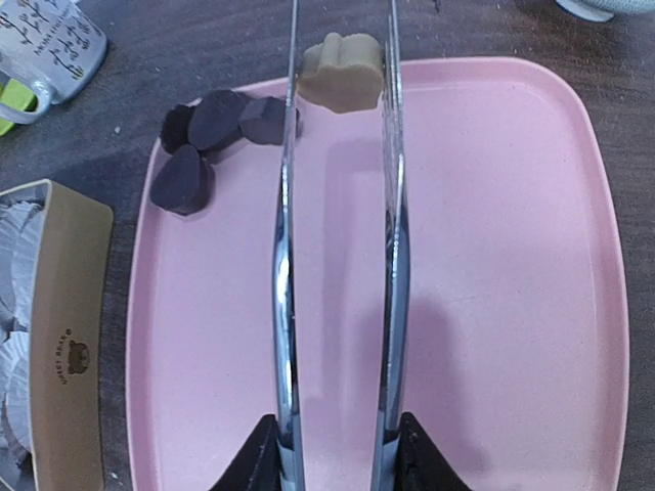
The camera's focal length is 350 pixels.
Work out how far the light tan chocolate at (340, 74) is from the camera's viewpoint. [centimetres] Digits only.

10.1

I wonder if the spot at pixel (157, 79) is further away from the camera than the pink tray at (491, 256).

Yes

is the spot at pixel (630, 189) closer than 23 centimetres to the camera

Yes

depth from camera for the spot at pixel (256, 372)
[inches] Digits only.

5.5

